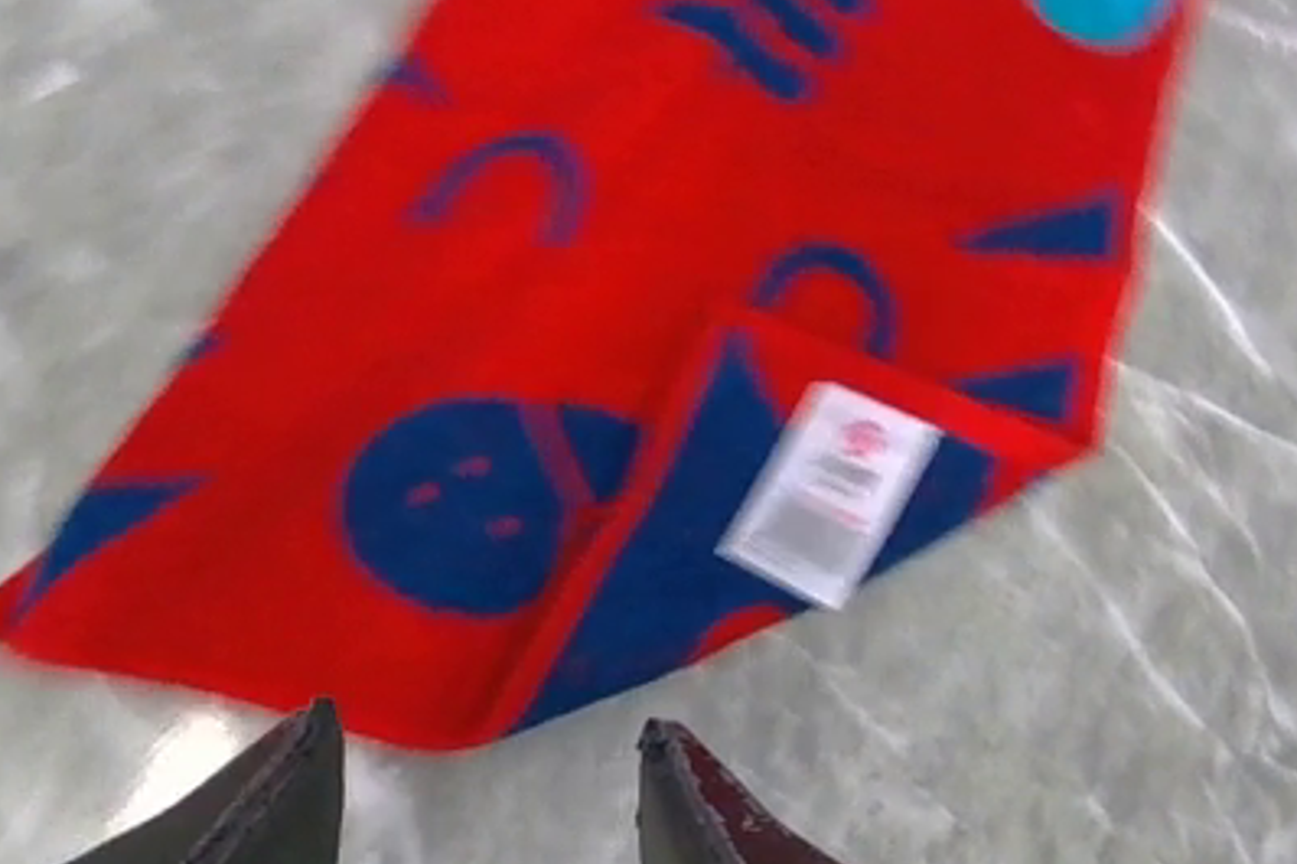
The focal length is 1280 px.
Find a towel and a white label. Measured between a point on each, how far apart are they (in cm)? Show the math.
Towel: at (773, 112), depth ≈ 32.7 cm
White label: at (822, 506), depth ≈ 31.1 cm
Offset in the image plane ≈ 10.3 cm
Depth offset = 32.7 − 31.1 = 1.6 cm
Straight-line distance = √(offset in the image plane² + depth offset²) = √(10.3² + 1.6²) = 10.4 cm
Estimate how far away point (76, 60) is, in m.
0.308
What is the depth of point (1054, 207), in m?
0.336
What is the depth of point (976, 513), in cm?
31.6
